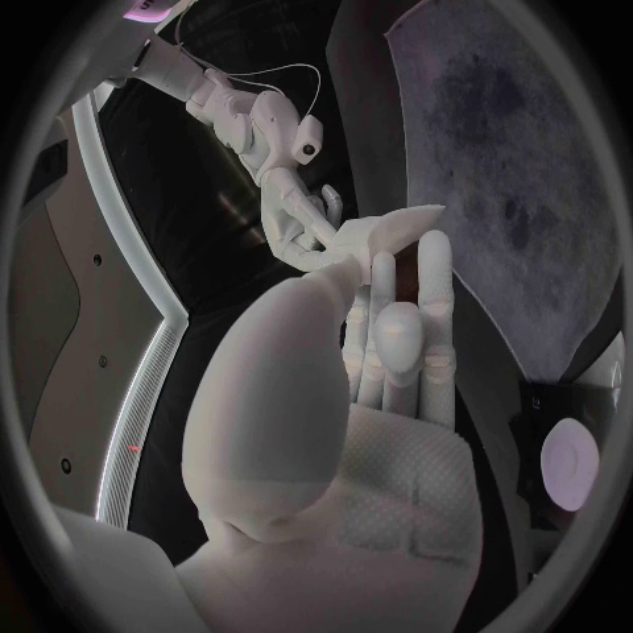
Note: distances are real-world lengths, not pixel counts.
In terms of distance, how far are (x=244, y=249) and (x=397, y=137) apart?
1.119m

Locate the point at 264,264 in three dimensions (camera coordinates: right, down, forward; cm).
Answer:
(-38.5, -30.1, 122.2)

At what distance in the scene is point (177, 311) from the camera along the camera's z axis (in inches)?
44.55

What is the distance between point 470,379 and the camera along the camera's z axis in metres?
0.218

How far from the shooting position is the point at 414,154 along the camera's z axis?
0.707 ft

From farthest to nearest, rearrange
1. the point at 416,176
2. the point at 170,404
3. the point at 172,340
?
the point at 172,340 > the point at 170,404 > the point at 416,176

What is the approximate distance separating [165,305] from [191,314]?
23.7 centimetres

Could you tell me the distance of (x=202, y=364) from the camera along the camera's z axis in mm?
990

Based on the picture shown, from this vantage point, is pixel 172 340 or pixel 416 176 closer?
pixel 416 176

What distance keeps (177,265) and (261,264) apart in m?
0.659

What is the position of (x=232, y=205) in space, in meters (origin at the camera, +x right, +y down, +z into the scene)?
(-0.547, -0.573, 0.985)

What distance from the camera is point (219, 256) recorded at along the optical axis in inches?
44.09

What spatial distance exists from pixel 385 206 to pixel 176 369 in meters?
1.434

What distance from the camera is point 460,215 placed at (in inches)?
6.69

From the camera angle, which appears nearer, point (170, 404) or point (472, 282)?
point (472, 282)

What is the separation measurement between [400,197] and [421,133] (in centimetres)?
14.2

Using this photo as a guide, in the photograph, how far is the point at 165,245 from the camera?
98.1cm

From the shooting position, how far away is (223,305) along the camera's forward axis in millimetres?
1204

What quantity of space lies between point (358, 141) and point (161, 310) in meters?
1.450

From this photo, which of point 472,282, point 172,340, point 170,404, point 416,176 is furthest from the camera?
point 172,340

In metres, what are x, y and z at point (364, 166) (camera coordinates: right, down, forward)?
(0.135, -0.354, 0.447)

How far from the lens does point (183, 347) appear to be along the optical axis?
3.639 feet
